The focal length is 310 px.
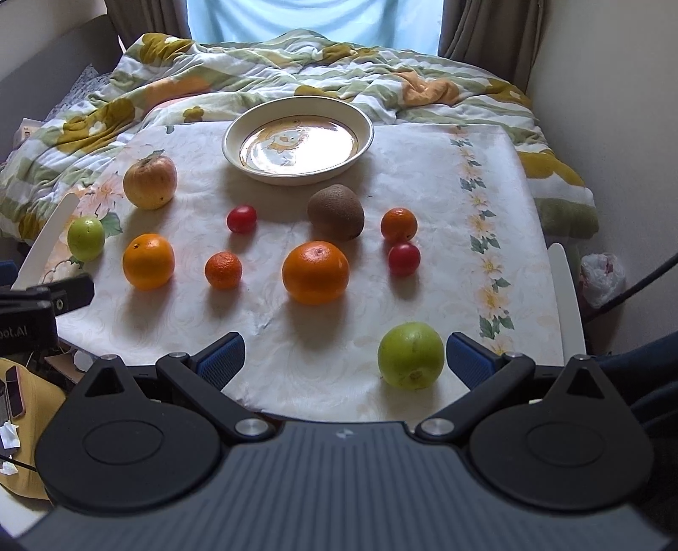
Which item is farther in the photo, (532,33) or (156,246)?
(532,33)

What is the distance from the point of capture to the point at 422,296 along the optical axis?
0.29 m

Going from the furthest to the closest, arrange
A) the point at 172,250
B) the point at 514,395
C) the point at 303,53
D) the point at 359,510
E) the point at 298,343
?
the point at 303,53 > the point at 172,250 > the point at 298,343 > the point at 514,395 > the point at 359,510

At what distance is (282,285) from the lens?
0.29 metres

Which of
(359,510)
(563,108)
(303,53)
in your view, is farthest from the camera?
(303,53)

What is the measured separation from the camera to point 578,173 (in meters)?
0.80

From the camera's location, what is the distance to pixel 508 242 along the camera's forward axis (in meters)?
0.33

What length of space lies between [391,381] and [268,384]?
0.326ft

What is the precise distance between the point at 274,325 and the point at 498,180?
1.116ft

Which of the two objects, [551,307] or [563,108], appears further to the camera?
[563,108]

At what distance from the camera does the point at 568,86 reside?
782mm

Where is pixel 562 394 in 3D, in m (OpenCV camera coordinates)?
(0.056, 0.034, 0.061)

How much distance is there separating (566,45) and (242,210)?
48.98 inches

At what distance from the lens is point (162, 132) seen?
456 millimetres

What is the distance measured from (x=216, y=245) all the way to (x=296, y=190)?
11.4cm

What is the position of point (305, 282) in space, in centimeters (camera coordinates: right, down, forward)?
(-3.1, 1.8, 25.8)

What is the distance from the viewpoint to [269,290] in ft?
0.95

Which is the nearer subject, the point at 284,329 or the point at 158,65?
the point at 284,329

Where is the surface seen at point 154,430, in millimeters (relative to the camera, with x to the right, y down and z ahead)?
(-38, 34, 49)

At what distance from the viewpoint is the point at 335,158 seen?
391 mm

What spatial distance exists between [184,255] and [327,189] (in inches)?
6.63

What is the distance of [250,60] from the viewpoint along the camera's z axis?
0.89 meters

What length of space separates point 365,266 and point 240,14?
1651mm
